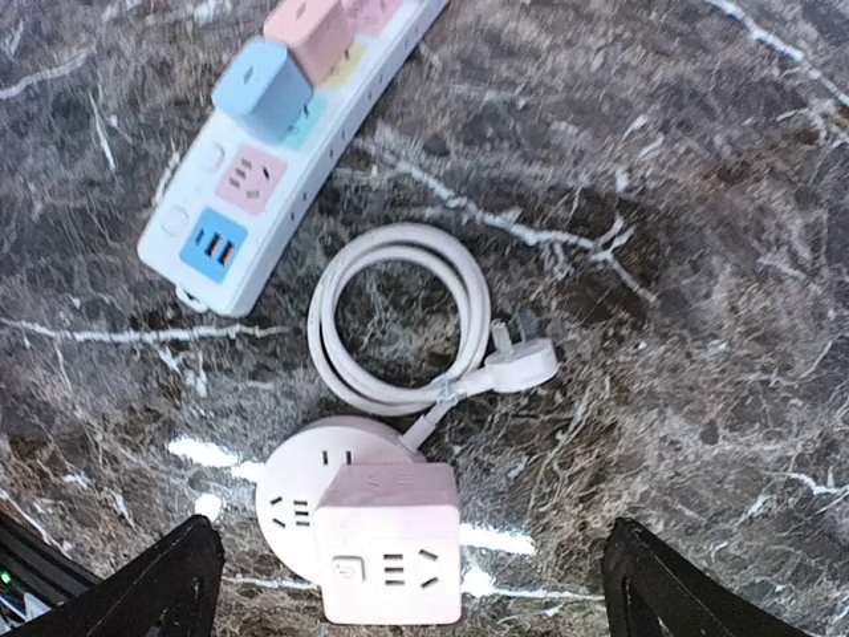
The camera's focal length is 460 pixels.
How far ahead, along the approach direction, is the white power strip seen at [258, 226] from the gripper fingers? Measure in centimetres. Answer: 16.8 cm.
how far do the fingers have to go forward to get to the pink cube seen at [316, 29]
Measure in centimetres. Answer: 17.1 cm.
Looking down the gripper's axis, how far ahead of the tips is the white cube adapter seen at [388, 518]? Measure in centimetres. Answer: 5.5 cm.
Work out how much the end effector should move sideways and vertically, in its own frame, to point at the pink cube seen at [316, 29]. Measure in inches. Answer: Left by 1.9 in, then up by 5.3 in.
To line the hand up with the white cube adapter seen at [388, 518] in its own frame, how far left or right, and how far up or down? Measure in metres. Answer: Left by 0.010 m, then down by 0.055 m.
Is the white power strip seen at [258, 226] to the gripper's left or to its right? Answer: Left.
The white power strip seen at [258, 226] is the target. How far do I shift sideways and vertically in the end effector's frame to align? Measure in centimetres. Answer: Left by 8.4 cm, then up by 3.3 cm.
